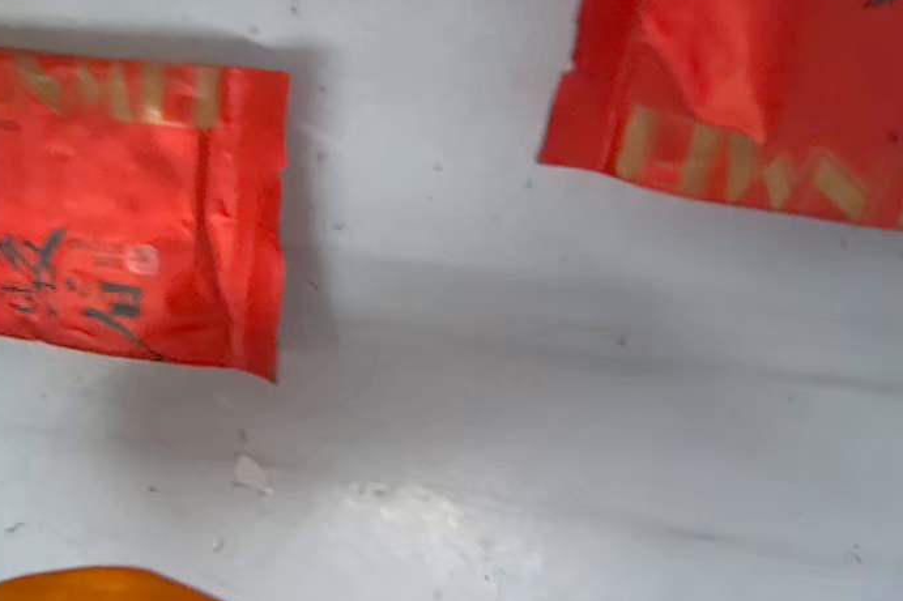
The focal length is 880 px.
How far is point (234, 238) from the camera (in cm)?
16.6
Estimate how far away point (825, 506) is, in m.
0.162
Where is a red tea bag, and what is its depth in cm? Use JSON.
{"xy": [34, 196], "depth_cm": 17.1}
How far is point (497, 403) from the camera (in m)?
0.171
